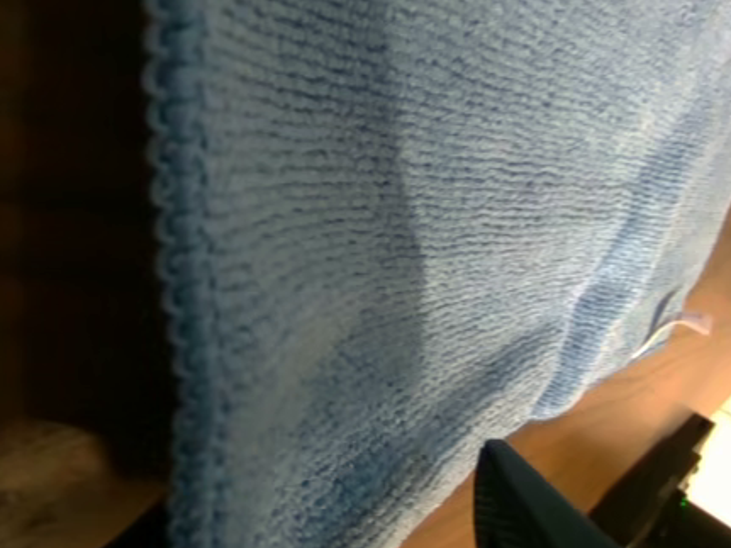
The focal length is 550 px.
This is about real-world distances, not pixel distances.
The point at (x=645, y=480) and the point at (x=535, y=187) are 0.42 m apart.
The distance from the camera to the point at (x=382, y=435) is 0.11 m.
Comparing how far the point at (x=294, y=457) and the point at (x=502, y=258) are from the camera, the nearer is the point at (x=294, y=457).
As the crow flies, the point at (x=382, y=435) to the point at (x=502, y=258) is 0.04 m.
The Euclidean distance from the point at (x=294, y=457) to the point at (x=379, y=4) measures 0.07 m.
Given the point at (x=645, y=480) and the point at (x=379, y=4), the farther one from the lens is the point at (x=645, y=480).
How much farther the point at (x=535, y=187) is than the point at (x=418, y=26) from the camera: 0.04 m.
